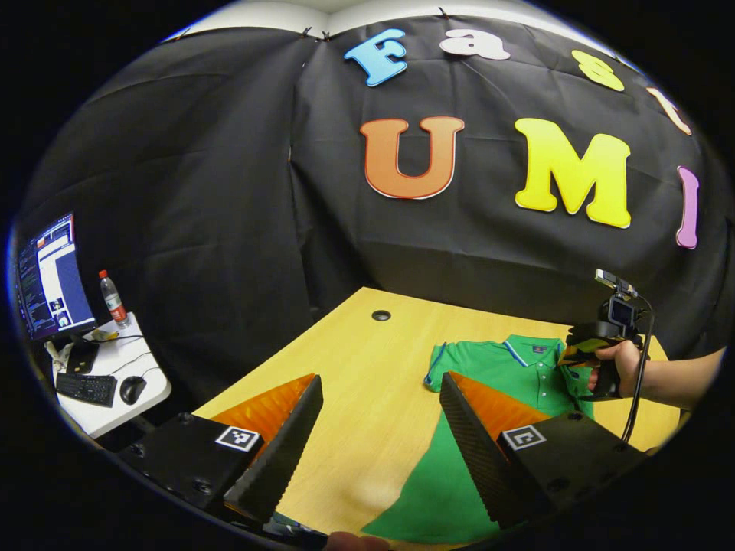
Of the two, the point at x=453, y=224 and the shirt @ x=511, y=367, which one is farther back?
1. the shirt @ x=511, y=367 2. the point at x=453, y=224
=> 2
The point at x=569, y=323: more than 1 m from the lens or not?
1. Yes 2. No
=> 2
